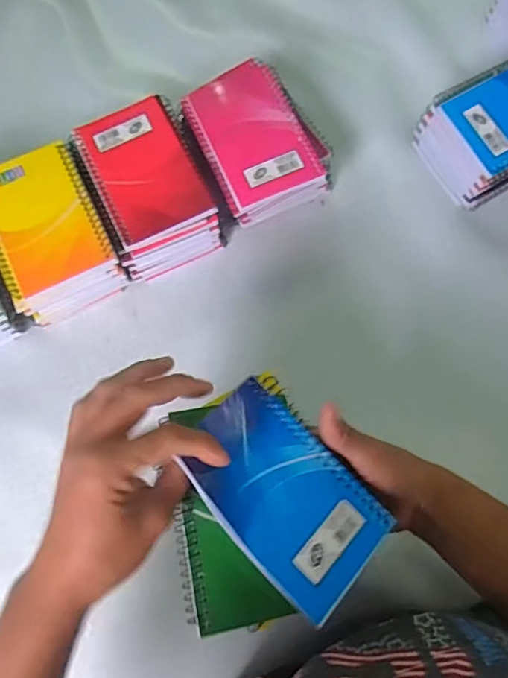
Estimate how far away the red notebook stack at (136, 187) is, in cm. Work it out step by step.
Edge pixels: (112, 113), (184, 265)
Actual size ~ 15.5 cm
Size in pixels = sqrt((184 - 112)**2 + (265 - 113)**2) = 168 px
Focal length ~ 520 px
Depth = focal length * actual size / size in pixels = 520 * 15.5 / 168 = 48.0 cm
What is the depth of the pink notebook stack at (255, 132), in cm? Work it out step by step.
Edge pixels: (225, 71), (292, 207)
Actual size ~ 14.3 cm
Size in pixels = sqrt((292 - 225)**2 + (207 - 71)**2) = 152 px
Depth = focal length * actual size / size in pixels = 520 * 14.3 / 152 = 48.9 cm
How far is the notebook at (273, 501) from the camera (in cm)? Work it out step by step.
Edge pixels: (207, 407), (357, 579)
Actual size ~ 13.9 cm
Size in pixels = sqrt((357 - 207)**2 + (579 - 407)**2) = 228 px
Depth = focal length * actual size / size in pixels = 520 * 13.9 / 228 = 31.7 cm
